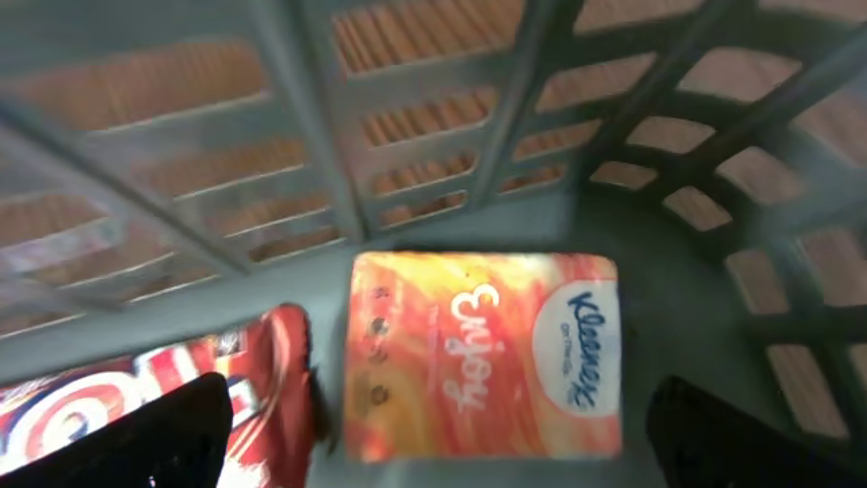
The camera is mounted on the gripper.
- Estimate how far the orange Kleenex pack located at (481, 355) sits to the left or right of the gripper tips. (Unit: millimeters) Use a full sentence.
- Seen from the wrist camera, the orange Kleenex pack located at (481, 355) is offset from the fingertips by 13 mm right.
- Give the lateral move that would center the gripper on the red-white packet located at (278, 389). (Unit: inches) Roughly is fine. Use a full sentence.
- Laterally, the red-white packet located at (278, 389) lies away from the gripper tips by 2 in left.
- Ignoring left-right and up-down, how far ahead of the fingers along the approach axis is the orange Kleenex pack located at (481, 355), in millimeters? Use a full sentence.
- Looking down the gripper's axis, the fingertips are behind the orange Kleenex pack located at (481, 355) by 24 mm.
